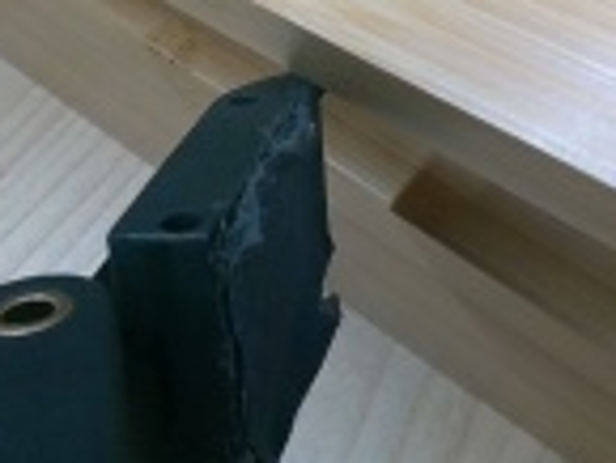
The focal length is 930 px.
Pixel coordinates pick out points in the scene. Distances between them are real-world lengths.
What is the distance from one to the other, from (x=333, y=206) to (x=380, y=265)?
1.5 cm

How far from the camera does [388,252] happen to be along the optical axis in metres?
0.122

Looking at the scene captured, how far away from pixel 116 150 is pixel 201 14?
11.2 centimetres

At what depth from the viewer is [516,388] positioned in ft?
0.472

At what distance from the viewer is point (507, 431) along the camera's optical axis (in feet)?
0.559

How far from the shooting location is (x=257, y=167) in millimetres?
85

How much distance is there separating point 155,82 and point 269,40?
48mm

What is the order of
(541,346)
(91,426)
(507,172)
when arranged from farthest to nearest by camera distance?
(541,346) > (507,172) > (91,426)

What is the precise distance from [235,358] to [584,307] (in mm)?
38

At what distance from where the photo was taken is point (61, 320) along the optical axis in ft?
0.241

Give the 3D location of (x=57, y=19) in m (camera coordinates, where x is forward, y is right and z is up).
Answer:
(0.160, -0.040, 0.035)

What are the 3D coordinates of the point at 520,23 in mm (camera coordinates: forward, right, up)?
(83, 20, 19)

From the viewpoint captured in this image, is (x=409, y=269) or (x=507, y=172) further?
(x=409, y=269)

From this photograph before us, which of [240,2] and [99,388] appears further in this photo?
[240,2]

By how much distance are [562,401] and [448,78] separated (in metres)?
0.067

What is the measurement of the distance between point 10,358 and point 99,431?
1.1 cm

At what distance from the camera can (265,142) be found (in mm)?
88

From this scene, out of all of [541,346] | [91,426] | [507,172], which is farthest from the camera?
[541,346]

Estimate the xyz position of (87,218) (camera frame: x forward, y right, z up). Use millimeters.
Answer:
(210, -45, 3)

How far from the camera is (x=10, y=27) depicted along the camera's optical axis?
196mm

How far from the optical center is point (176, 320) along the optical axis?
0.079 metres

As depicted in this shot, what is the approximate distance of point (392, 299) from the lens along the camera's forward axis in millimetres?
153
